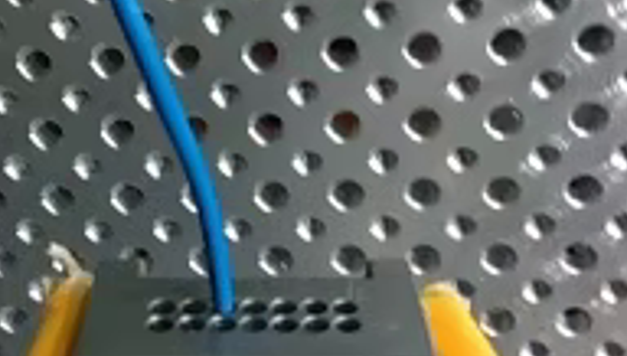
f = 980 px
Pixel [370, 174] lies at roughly 0.26 m from the camera.
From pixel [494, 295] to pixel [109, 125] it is 0.11 m.
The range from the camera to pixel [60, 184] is 0.27 m.
